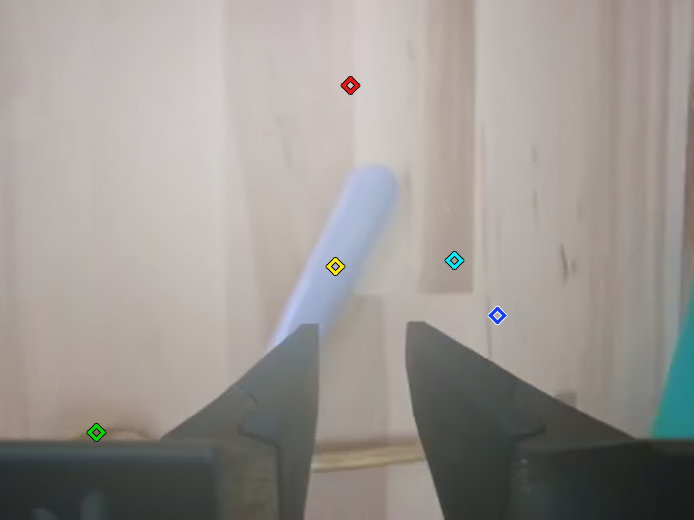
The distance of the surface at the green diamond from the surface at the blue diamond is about 0.14 metres.
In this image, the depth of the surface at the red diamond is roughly 0.16 metres.
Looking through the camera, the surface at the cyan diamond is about 0.17 metres away.
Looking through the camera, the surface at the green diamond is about 0.15 metres away.
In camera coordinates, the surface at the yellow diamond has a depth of 0.16 metres.
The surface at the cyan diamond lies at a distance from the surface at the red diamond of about 0.07 metres.
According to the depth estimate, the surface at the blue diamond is 0.17 metres from the camera.
